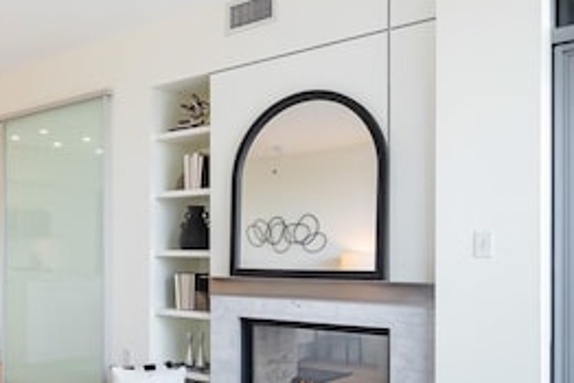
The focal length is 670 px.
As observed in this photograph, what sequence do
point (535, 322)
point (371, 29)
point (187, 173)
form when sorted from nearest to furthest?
1. point (535, 322)
2. point (371, 29)
3. point (187, 173)

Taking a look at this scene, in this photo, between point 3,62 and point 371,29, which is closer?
point 371,29

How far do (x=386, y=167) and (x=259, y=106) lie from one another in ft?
2.87

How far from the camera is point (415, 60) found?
3.62m

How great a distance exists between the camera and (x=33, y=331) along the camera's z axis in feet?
16.8

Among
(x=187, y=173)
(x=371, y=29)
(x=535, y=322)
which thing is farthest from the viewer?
(x=187, y=173)

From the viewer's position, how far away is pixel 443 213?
131 inches

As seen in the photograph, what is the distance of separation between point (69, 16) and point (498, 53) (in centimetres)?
263

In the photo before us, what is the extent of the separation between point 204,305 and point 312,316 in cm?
98

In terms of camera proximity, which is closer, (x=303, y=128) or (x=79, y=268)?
(x=303, y=128)

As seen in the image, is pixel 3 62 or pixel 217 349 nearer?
pixel 217 349

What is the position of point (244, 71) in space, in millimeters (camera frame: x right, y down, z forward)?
(-281, -717, 4164)

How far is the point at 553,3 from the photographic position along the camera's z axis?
10.8ft

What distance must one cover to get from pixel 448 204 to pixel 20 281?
11.7ft

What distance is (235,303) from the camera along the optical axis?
404 centimetres

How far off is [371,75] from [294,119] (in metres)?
0.47

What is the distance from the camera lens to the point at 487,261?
3.21 metres

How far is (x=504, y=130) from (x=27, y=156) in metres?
3.66

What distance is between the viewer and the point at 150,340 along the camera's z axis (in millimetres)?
4444

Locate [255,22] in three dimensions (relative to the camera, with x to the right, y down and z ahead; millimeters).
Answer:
(-216, -990, 4136)

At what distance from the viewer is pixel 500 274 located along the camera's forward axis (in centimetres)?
318

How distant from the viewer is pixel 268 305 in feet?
12.8

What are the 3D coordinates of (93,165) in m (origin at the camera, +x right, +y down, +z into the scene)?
(-1.44, -0.20, 4.85)
